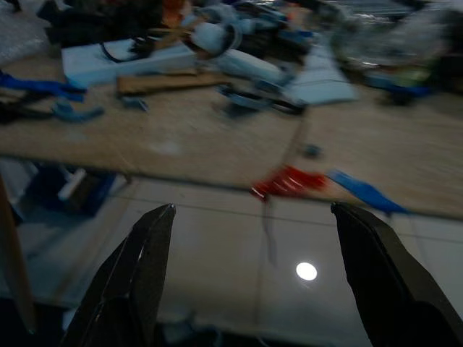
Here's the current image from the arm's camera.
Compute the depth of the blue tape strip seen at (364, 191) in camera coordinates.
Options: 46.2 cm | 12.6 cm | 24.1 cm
24.1 cm
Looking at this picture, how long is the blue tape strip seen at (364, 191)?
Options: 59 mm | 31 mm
59 mm
